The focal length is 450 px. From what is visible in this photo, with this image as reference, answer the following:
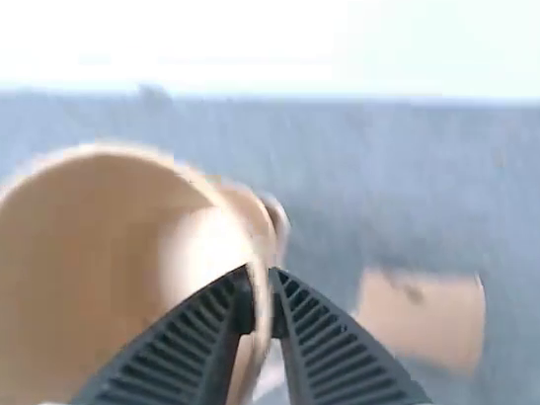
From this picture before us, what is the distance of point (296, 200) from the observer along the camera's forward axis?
45.1 centimetres

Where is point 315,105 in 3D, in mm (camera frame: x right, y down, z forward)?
(52, -112, 514)

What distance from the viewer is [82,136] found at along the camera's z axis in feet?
1.733

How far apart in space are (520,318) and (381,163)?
0.190m

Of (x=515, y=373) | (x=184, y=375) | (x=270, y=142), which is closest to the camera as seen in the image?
(x=184, y=375)

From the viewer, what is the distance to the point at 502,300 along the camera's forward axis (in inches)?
14.87

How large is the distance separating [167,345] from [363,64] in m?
0.476

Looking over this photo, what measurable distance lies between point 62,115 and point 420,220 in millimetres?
430

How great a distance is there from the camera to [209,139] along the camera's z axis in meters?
0.505

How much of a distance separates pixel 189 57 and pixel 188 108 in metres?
0.057

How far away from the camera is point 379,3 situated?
0.450m

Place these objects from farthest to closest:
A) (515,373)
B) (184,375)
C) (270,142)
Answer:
(270,142), (515,373), (184,375)

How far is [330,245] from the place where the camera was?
1.383 feet

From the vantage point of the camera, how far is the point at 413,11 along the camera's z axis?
17.94 inches

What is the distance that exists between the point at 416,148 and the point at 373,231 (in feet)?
0.361

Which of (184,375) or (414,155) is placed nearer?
(184,375)

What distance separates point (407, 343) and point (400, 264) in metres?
0.084

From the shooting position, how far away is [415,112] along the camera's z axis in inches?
19.44

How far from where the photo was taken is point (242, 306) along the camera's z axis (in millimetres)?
117

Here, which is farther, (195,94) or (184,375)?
(195,94)

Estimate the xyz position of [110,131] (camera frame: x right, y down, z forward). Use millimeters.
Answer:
(-186, -82, 527)

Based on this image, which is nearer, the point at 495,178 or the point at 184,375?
the point at 184,375

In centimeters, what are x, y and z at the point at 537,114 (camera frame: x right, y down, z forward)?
(28.6, -9.4, 47.4)
